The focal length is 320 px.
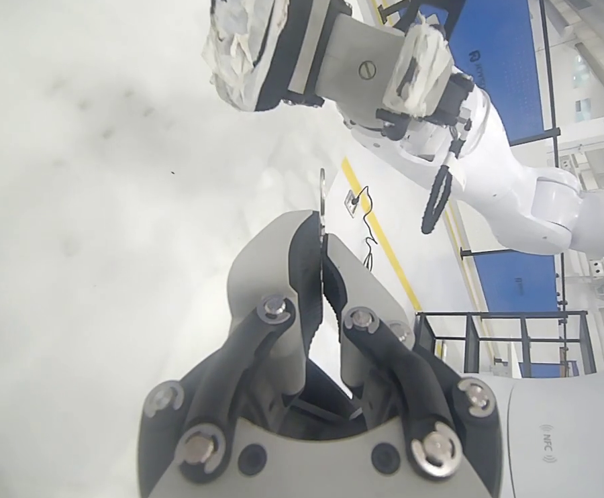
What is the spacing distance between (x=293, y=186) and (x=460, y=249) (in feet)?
13.292

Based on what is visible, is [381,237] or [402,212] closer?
[381,237]

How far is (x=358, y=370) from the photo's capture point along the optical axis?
0.274 feet

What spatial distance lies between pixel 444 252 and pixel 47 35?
3.588 m

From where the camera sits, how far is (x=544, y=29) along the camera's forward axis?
212.4 centimetres

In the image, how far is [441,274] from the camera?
10.240ft

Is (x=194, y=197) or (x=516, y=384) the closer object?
(x=194, y=197)

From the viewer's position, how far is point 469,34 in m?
2.325

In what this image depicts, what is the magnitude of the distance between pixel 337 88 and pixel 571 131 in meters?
6.510

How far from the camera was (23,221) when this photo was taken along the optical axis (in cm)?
14.9

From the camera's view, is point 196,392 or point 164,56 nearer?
point 196,392

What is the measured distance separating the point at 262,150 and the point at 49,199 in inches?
6.66

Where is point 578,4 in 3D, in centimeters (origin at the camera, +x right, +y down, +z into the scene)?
(457.2, -406.7, 448.6)

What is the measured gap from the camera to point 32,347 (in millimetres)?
149

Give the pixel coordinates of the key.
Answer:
(321, 195)

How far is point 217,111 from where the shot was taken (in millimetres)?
248

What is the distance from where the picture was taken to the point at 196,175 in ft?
0.747

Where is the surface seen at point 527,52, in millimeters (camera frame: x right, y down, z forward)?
(1731, -1512, 2209)
